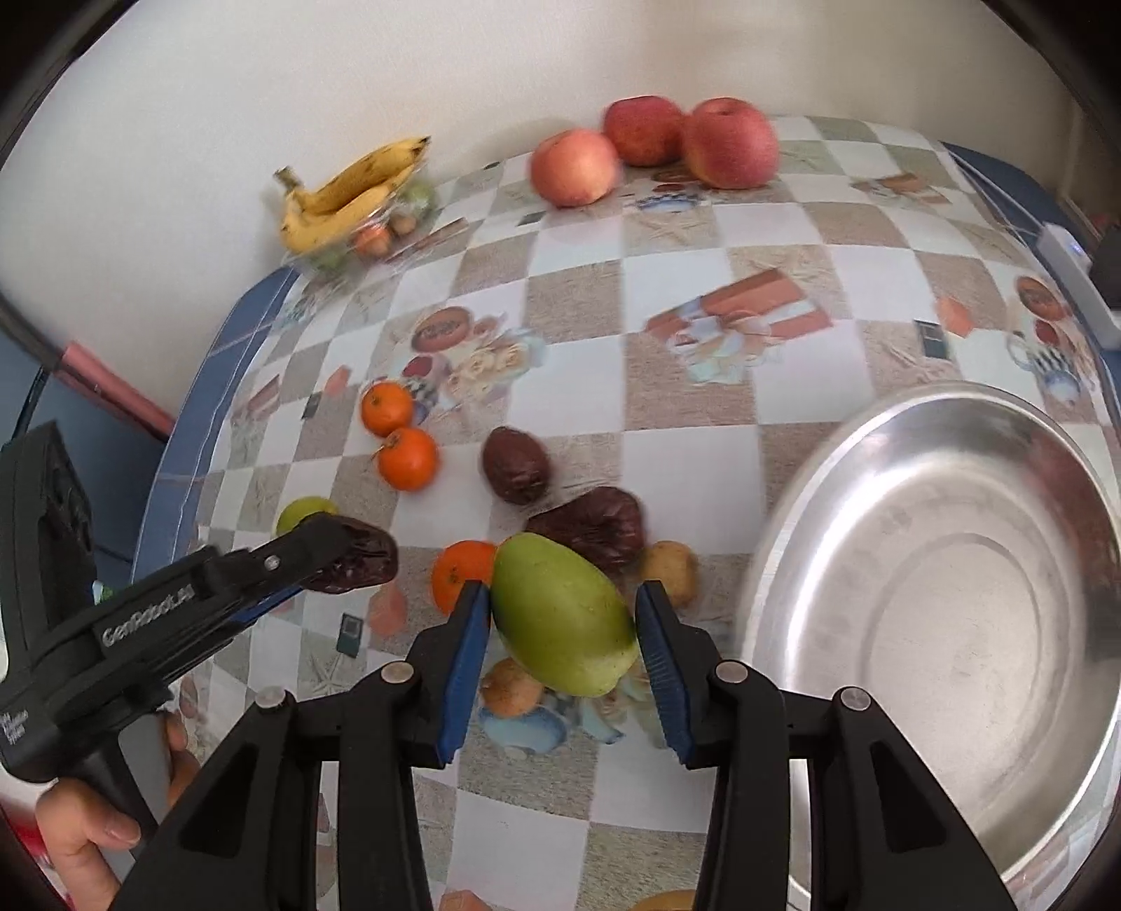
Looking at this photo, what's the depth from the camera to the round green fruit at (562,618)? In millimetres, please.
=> Looking through the camera, the round green fruit at (562,618) is about 107 millimetres away.
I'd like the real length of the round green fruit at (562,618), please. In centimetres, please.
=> The longest visible dimension of the round green fruit at (562,618) is 5.0 centimetres.
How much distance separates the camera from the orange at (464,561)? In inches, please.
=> The distance from the camera to the orange at (464,561) is 7.0 inches.
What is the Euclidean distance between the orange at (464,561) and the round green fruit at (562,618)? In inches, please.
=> distance from the orange at (464,561) to the round green fruit at (562,618) is roughly 3.2 inches
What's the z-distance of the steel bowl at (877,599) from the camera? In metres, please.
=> The estimated depth of the steel bowl at (877,599) from the camera is 0.139 metres.
